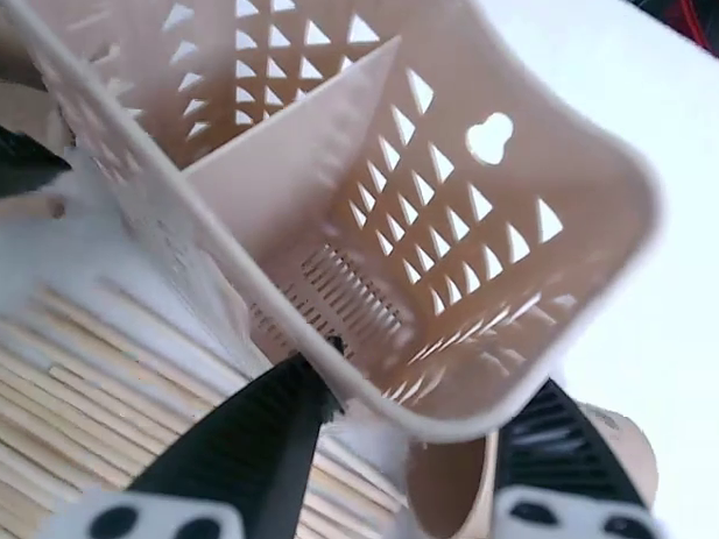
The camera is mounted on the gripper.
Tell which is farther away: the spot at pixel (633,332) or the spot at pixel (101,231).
spot at pixel (633,332)

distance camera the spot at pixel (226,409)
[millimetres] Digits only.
102

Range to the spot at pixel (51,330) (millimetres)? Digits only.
234

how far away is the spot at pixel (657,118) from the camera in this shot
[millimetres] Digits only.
330

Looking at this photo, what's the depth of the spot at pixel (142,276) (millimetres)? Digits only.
250

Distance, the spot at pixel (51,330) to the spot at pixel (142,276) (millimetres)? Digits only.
44

